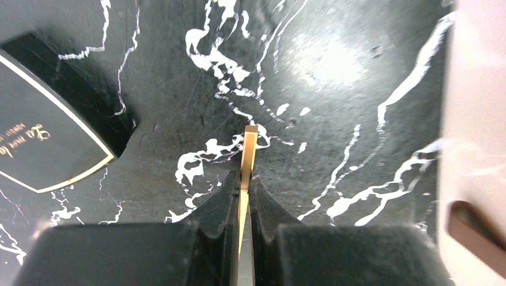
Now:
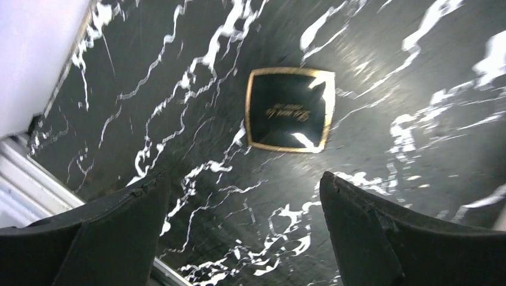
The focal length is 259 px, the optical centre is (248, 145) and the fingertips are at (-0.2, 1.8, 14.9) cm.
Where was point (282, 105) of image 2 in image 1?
[3, 136]
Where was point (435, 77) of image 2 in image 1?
out of view
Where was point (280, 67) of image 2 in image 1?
out of view
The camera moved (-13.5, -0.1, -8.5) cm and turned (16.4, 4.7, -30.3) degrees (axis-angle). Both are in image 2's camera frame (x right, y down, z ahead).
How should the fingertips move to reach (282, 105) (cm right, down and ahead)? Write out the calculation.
Match in image 1: (3, 136)
Lens distortion: small
Without the rotation = (3, 136) rotated by (-16.4, -4.7, 30.3) degrees = (-7, 75)
Shift in x = -7 - 282 = -289 px
Pixels from centre = -7 - 248 = -255 px
Depth = (focal length * move right - pixels from centre * move ahead) / shift = (259 * (-13.5) - (-255) * (-8.5)) / (-289) = (-3496.5 - 2167.5) / (-289) = -5664 / (-289) = 19.6 cm
Right of the camera = (x - centre x) * depth / focal length = (282 - 248) * 19.6 / 259 = 2.6 cm
Down from the camera = (y - centre y) * depth / focal length = (105 - 145) * 19.6 / 259 = -3.0 cm
From the fingertips = (right, down, depth) - fingertips = (2.6, -3.0, 19.6) - (-0.2, 1.8, 14.9) = (2.8, -4.8, 4.7) cm
Between the fingers? no
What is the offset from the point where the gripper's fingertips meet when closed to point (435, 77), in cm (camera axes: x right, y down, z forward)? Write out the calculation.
Match in image 1: out of view, so can't triangulate
Depth: about 18.7 cm
Right of the camera: about 13.7 cm
Down from the camera: about -5.0 cm
From the fingertips = (right, down, depth) - fingertips = (13.7, -5.0, 18.7) - (-0.2, 1.8, 14.9) = (13.9, -6.8, 3.8) cm
Between the fingers? no
